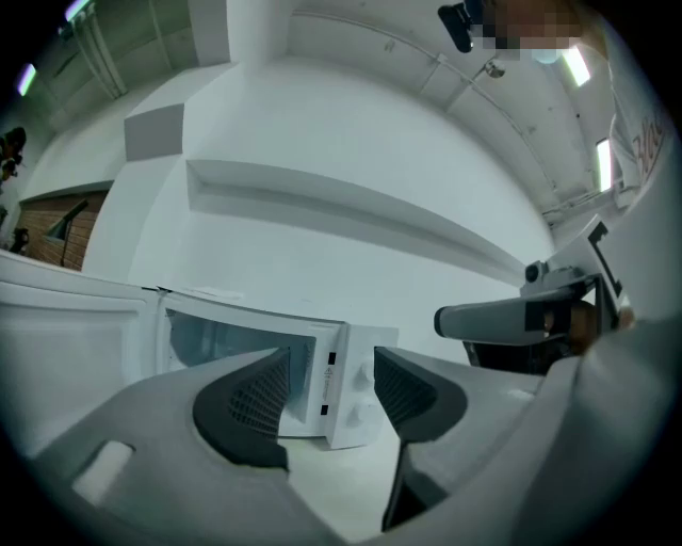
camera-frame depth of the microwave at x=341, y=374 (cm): 24
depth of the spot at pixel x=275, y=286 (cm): 58
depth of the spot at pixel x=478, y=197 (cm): 83
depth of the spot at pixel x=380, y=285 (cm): 70
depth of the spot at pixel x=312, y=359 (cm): 26
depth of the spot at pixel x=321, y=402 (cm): 24
